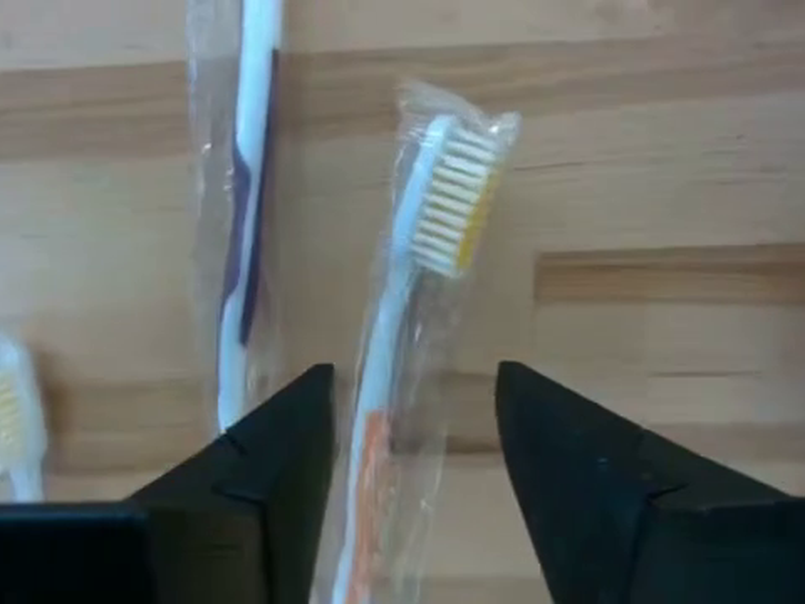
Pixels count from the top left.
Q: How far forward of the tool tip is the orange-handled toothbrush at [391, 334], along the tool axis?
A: 0.7 inches
